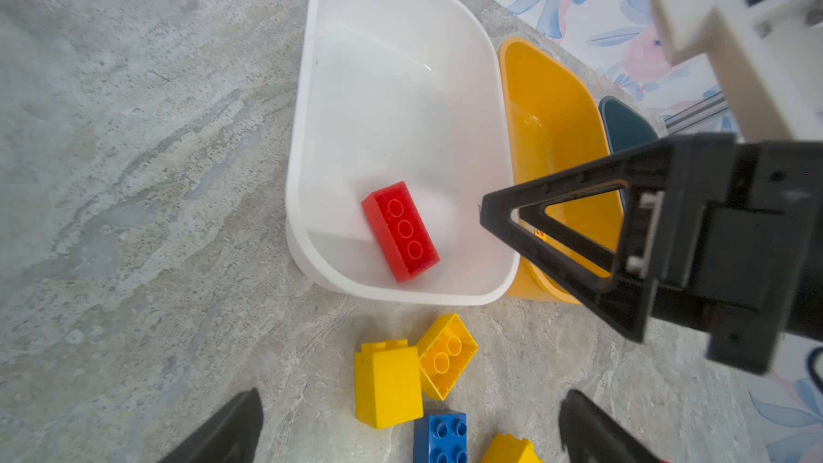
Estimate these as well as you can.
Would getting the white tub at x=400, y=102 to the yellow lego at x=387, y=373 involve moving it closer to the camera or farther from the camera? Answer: closer
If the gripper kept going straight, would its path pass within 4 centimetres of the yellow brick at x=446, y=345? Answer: no
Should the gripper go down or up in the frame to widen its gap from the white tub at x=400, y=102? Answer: down
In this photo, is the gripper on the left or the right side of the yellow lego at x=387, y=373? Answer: right
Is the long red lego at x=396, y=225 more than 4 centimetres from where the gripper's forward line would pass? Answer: no
